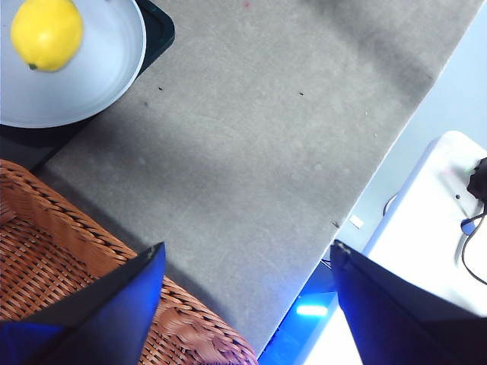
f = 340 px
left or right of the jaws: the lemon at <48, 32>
Left.
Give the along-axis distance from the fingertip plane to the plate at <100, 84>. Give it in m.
0.270 m.
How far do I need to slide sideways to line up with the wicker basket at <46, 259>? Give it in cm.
18.5 cm left.
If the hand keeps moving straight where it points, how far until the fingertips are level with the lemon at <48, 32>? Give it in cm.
24.2 cm.
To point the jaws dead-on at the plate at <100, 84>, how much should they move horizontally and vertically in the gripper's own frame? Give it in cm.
15.9 cm left, then 4.0 cm up.
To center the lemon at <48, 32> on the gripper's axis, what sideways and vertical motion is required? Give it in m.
0.190 m left, then 0.091 m up.
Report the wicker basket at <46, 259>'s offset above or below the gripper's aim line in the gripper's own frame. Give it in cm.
10.5 cm down.
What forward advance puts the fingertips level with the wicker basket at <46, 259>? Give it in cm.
15.8 cm.
